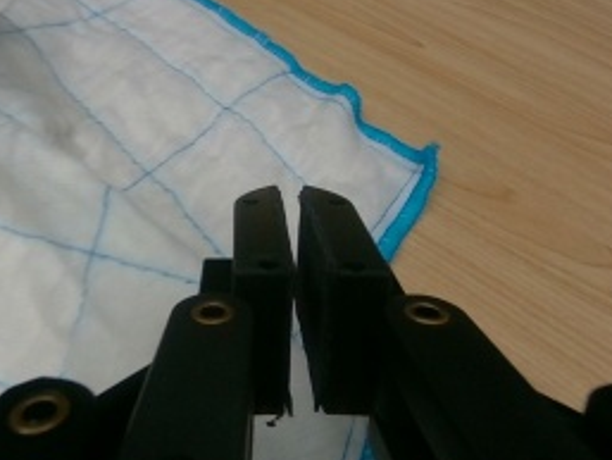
Measure the straight-line distance from pixel <494, 246> to pixel <363, 384>.
A) 23.5cm
B) 13.5cm
B
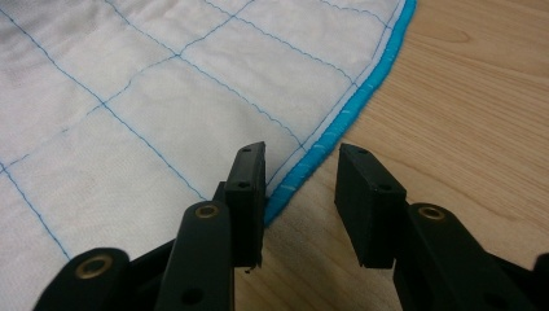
Measure the straight-line distance from pixel <403, 26> to pixel <420, 62>.
2.9cm
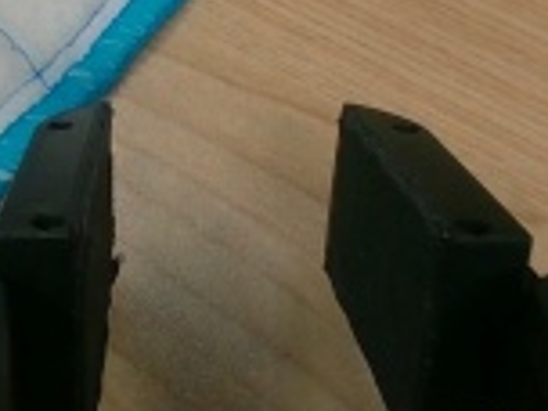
Measure the straight-line distance from pixel <542, 337> to pixel <91, 297>.
A) 8.0cm
B) 4.1cm
C) 31.3cm
D) 15.8cm
B
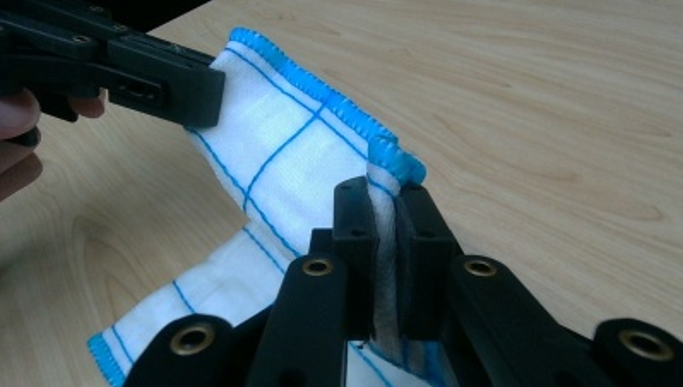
Measure the straight-line distance from pixel <14, 53> to pixel <50, 218>.
A) 13.6cm
B) 19.1cm
B
